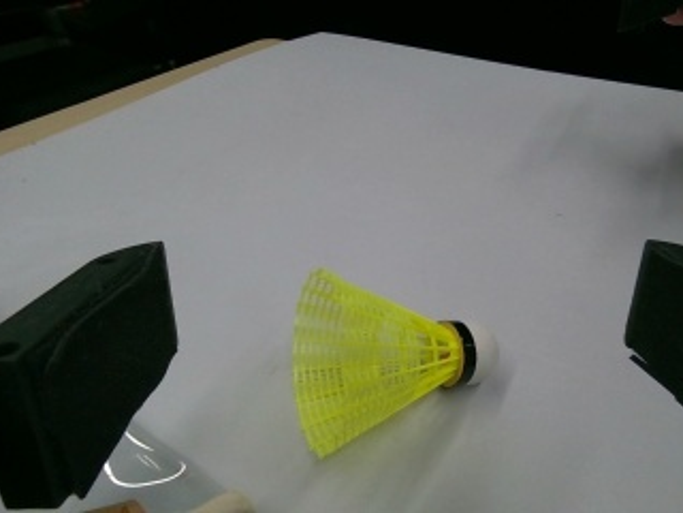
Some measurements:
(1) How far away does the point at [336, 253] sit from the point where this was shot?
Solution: The camera is 0.263 meters from the point at [336, 253].
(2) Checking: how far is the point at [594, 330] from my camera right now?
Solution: Looks like 0.215 meters.
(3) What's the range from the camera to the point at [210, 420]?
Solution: Roughly 0.184 meters.
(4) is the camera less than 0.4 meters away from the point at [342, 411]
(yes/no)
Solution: yes
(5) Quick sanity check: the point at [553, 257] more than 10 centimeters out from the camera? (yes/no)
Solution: yes
